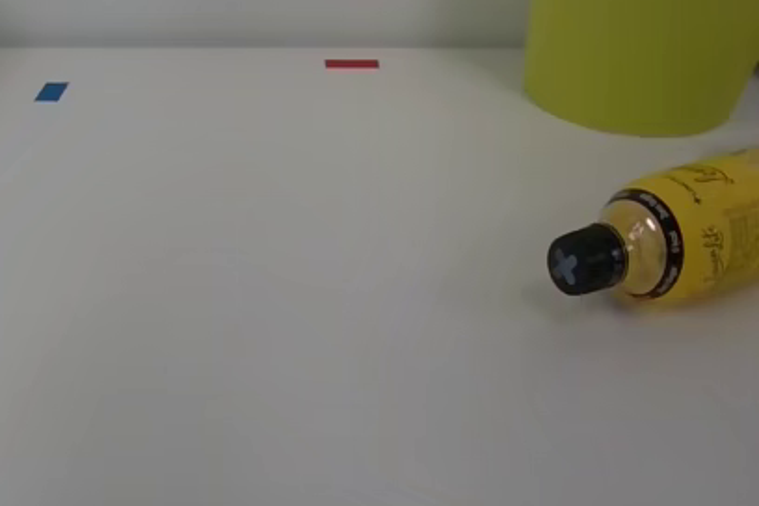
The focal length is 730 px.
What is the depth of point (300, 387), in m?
0.33
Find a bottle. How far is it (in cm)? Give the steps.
Pixel: (707, 227)
Edges: (645, 178), (676, 302)
Size in the image = sqrt((676 - 645)^2 + (302 - 178)^2) = 128 px
Physical size ≈ 6.2 cm
Depth = focal length * physical size / size in the image = 730 * 6.2 / 128 = 35.4 cm
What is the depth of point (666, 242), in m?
0.34
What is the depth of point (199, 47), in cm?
64.9
